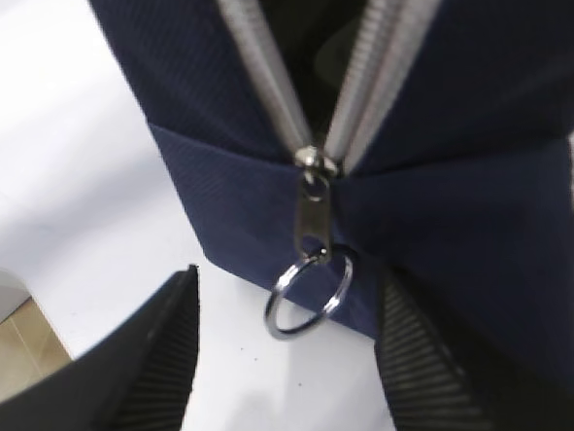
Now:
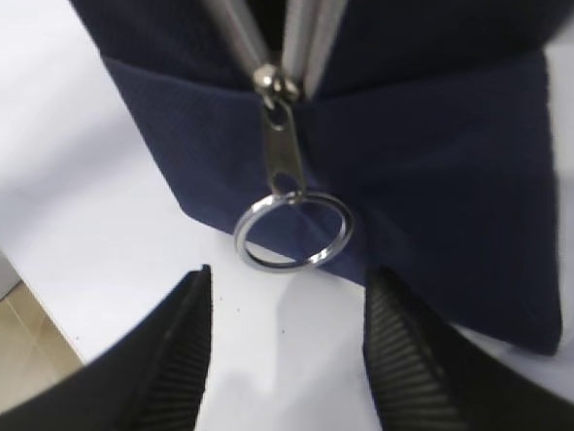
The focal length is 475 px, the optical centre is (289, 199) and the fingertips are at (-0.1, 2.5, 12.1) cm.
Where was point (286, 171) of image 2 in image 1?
[315, 235]
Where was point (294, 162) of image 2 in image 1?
[325, 228]
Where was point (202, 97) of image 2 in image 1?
[243, 167]
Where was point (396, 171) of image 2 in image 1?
[421, 239]
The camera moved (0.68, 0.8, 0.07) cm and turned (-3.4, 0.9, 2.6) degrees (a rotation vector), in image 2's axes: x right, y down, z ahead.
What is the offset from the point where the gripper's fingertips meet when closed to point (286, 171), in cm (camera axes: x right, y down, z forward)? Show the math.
Match in image 1: (315, 235)
Lens distortion: small
Without the rotation = (315, 235) rotated by (3.4, -0.9, -2.6) degrees = (308, 206)
Disparity in y = 206 - 171 = 35 px
Pixels from centre = 206 - 199 = 7 px
Depth = (focal length * move down - pixels from centre * move ahead) / disparity = (475 * 0.8 - 7 * 0.07) / 35 = (380 - 0.49) / 35 = 379.51 / 35 = 10.8 cm
Right of the camera = (x - centre x) * depth / focal length = (286 - 289) * 10.8 / 475 = -0.1 cm
Down from the camera = (y - centre y) * depth / focal length = (171 - 199) * 10.8 / 475 = -0.6 cm
From the fingertips = (right, down, depth) - fingertips = (-0.1, -0.6, 10.8) - (-0.1, 2.5, 12.1) = (0.0, -3.1, -1.3) cm
Between the fingers? no
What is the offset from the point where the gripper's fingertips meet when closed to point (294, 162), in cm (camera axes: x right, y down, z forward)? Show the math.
Match in image 1: (325, 228)
Lens distortion: small
Without the rotation = (325, 228) rotated by (3.4, -0.9, -2.6) degrees = (318, 198)
Disparity in y = 198 - 162 = 36 px
Pixels from centre = 198 - 199 = -1 px
Depth = (focal length * move down - pixels from centre * move ahead) / disparity = (475 * 0.8 - (-1) * 0.07) / 36 = (380 - (-0.07)) / 36 = 380.07 / 36 = 10.6 cm
Right of the camera = (x - centre x) * depth / focal length = (294 - 289) * 10.6 / 475 = 0.1 cm
Down from the camera = (y - centre y) * depth / focal length = (162 - 199) * 10.6 / 475 = -0.8 cm
From the fingertips = (right, down, depth) - fingertips = (0.1, -0.8, 10.6) - (-0.1, 2.5, 12.1) = (0.2, -3.3, -1.5) cm
Between the fingers? no
